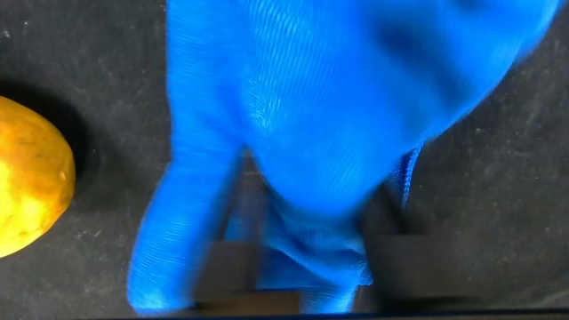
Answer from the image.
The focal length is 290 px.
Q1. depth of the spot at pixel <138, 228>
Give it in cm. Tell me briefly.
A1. The spot at pixel <138, 228> is at a depth of 14.9 cm.

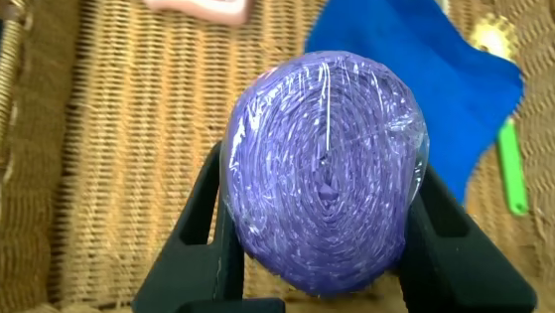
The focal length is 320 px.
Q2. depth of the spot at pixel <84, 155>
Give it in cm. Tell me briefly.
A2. The spot at pixel <84, 155> is at a depth of 25.0 cm.

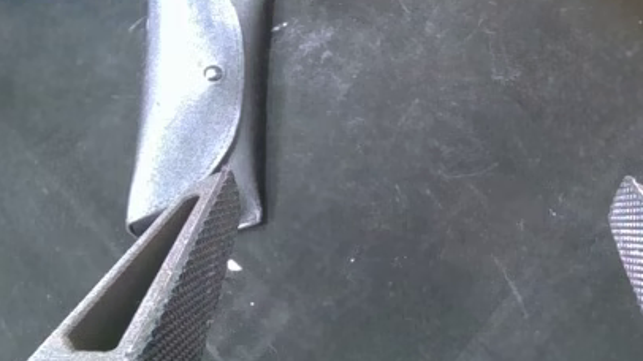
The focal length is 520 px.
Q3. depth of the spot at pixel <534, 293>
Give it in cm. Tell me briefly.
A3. The spot at pixel <534, 293> is at a depth of 24.0 cm.

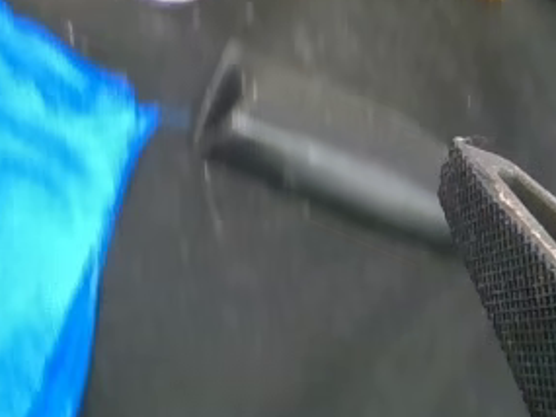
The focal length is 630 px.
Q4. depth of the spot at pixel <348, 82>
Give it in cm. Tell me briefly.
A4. The spot at pixel <348, 82> is at a depth of 40.1 cm.

